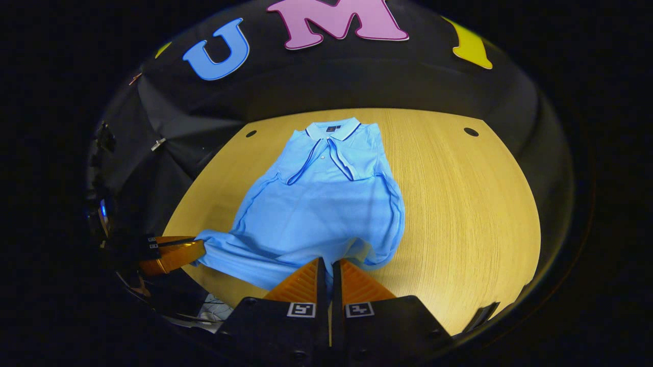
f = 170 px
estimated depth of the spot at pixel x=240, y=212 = 0.328 metres.
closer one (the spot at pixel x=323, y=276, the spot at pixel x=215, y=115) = The spot at pixel x=323, y=276.
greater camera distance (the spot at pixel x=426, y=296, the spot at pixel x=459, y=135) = The spot at pixel x=459, y=135.
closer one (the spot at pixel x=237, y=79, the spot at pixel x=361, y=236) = The spot at pixel x=361, y=236.
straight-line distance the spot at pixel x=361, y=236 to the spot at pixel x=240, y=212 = 0.264 metres.
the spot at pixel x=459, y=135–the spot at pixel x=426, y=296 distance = 0.491 metres.
